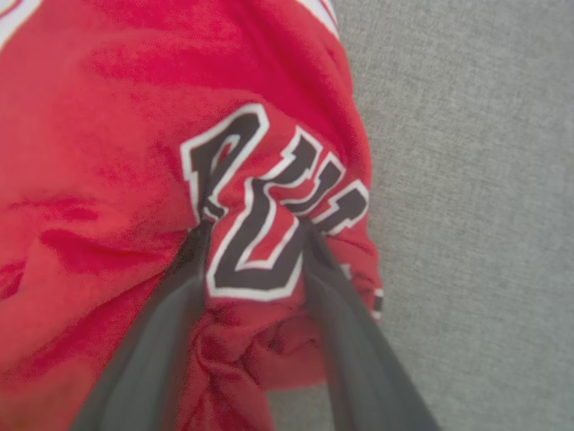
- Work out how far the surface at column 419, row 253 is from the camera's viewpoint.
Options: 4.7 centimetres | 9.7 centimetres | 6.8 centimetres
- 9.7 centimetres
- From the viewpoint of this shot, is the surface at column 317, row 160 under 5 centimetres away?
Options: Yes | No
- No
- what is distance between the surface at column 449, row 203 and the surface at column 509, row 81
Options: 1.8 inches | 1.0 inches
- 1.8 inches
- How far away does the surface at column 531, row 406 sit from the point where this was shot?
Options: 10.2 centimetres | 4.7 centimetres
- 10.2 centimetres
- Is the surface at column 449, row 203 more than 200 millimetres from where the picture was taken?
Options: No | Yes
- No
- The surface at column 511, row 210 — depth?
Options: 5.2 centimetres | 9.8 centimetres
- 9.8 centimetres
